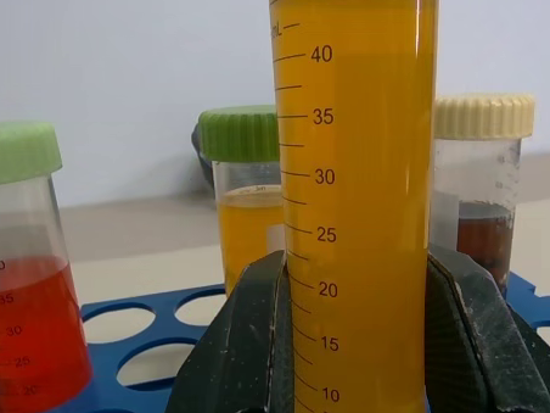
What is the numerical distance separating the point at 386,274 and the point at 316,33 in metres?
0.039

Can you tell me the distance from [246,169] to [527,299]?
0.121m

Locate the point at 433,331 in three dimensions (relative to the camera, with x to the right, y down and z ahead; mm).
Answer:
(27, 21, 79)

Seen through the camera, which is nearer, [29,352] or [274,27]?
[274,27]

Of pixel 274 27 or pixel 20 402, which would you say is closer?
pixel 274 27

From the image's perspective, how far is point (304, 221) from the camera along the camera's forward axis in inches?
3.20

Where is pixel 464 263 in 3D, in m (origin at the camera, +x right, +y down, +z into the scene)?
(0.032, 0.010, 0.079)

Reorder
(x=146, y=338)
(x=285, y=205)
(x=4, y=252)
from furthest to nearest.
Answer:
(x=146, y=338) > (x=4, y=252) > (x=285, y=205)

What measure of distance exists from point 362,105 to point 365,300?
0.031 meters

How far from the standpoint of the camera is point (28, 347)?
0.438 feet

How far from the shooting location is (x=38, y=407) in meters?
0.135

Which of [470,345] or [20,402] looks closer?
[470,345]

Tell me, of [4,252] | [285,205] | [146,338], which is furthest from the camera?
[146,338]

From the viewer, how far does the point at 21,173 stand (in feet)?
0.411

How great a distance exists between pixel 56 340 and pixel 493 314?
0.121 metres

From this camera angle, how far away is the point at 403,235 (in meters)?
0.077

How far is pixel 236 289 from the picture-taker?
0.080 metres

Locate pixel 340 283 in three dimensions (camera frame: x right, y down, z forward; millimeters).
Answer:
(11, 13, 79)

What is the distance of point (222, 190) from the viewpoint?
0.478 ft

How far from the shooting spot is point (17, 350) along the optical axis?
0.132 metres

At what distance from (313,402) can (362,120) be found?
0.053 m

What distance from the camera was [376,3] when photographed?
0.229 ft
